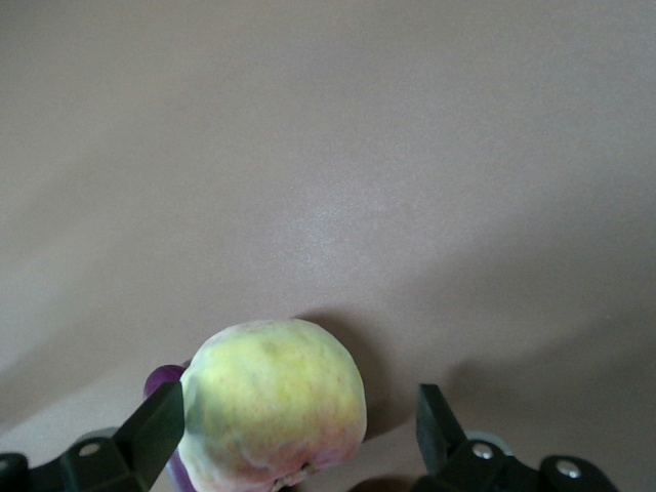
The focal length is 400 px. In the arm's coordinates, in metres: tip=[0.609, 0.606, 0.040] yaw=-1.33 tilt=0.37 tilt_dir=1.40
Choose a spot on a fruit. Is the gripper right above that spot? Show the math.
Fruit: at (277, 412)
Where the gripper would land: (304, 391)
Error right in the picture ≈ -0.002 m
Error up in the picture ≈ -0.001 m
Picture right, in the arm's axes = (cos(yaw), sin(yaw)) = (cos(-1.33), sin(-1.33)) = (0.238, -0.971)
Picture up, in the arm's axes = (-sin(yaw), cos(yaw)) = (0.971, 0.238)
Move = error right * picture right + error up * picture up = -0.002 * (0.238, -0.971) + (-0.001) * (0.971, 0.238) = (-0.001, 0.002) m
Target = tip + move = (0.609, 0.606) + (-0.001, 0.002) = (0.608, 0.608) m
Length of the move = sqrt((-0.001)^2 + 0.002^2) = 0.002 m
Lined up (within 0.02 m)? 0.002 < 0.02, so yes
